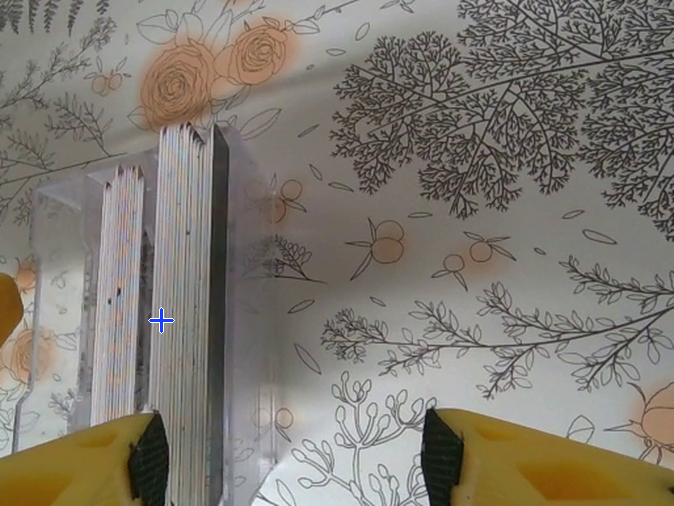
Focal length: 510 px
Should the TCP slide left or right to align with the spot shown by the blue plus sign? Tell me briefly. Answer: It's left for the spot shown by the blue plus sign.
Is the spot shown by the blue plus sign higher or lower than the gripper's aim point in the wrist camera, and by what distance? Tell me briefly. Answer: 0.5 cm up in the wrist view.
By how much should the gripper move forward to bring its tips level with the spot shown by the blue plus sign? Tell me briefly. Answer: Something like 3.0 cm.
